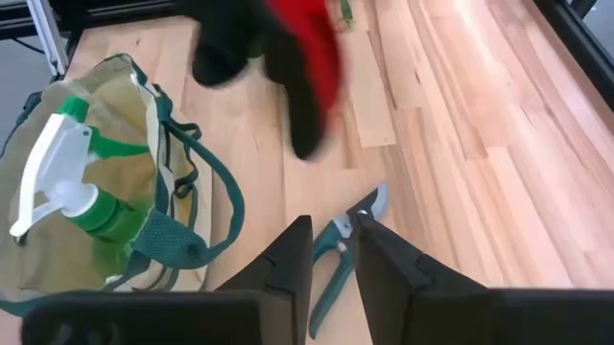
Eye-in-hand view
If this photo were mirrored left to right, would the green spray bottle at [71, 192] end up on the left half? no
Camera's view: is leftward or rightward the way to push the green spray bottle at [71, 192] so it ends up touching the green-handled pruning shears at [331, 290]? rightward
